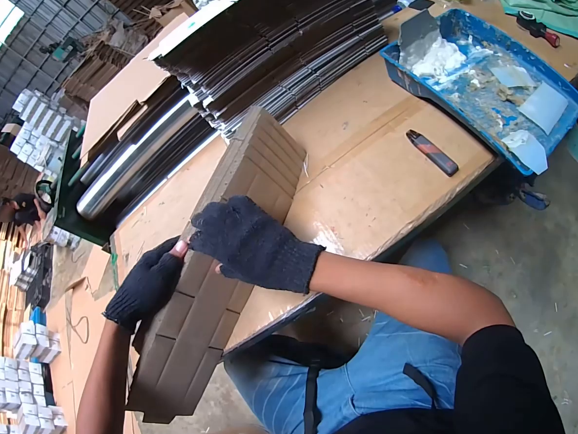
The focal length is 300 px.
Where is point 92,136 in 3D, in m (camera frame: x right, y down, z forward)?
(-0.542, -0.240, 0.691)

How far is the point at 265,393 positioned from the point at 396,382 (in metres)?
0.297

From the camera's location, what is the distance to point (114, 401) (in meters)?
0.302

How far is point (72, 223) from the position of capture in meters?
0.702

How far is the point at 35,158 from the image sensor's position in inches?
105.11

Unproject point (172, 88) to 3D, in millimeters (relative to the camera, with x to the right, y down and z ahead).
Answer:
(-269, -313, 631)

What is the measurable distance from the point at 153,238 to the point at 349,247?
0.478m

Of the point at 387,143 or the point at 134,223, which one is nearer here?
the point at 387,143

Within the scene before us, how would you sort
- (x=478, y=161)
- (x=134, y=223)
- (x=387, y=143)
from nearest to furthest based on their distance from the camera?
(x=478, y=161), (x=387, y=143), (x=134, y=223)

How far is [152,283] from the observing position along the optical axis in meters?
0.356

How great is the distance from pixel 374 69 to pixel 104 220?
871mm

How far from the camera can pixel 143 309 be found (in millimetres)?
356

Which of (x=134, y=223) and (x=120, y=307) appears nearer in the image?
(x=120, y=307)

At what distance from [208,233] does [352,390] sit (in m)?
0.420

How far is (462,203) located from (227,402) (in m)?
1.415

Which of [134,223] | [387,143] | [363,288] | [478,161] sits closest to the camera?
[363,288]

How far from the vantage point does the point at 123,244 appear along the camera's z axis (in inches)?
28.79

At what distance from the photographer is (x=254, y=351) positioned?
0.732 meters

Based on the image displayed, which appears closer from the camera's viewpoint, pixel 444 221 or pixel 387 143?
pixel 387 143

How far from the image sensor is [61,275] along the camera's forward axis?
245.6 centimetres

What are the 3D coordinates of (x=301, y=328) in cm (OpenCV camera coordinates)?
(6.1, 47.7, 123.2)

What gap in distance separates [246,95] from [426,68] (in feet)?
1.244

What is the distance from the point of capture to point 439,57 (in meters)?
0.507
